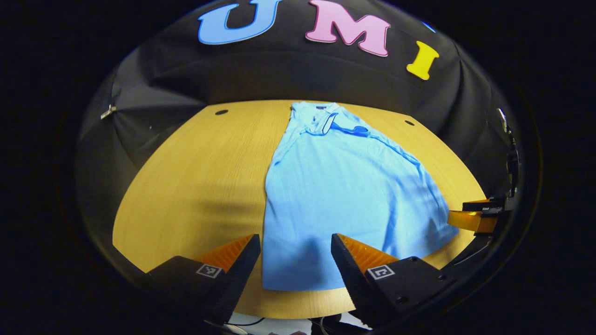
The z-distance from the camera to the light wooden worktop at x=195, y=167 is 10.2 inches.
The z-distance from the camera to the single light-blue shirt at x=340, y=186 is 9.6 inches.
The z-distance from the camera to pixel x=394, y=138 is 15.4 inches.
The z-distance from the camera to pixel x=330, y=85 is 20.5 inches.
